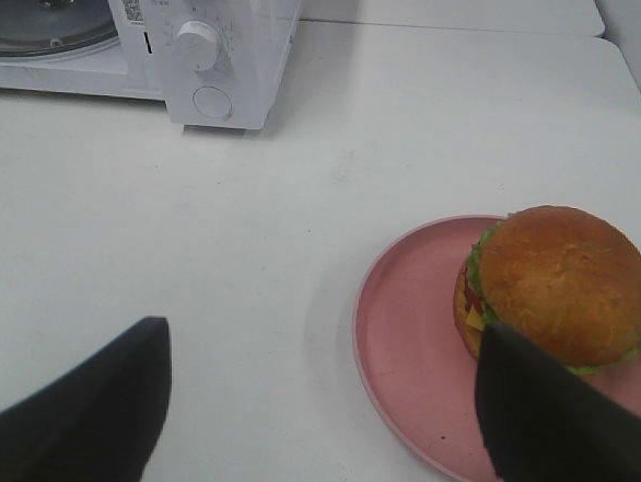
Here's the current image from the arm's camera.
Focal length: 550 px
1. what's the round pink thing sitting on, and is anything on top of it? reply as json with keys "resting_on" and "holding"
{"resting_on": "white tabletop", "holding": "burger"}
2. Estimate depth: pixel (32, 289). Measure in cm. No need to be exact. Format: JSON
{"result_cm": 43}
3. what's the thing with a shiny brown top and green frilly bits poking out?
it's a burger with lettuce in a bun.
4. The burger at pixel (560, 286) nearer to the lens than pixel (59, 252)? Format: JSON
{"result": true}
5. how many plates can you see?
just one
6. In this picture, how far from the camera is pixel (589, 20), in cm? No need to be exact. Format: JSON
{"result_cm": 67}
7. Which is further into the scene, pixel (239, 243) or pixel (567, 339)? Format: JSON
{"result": "pixel (239, 243)"}
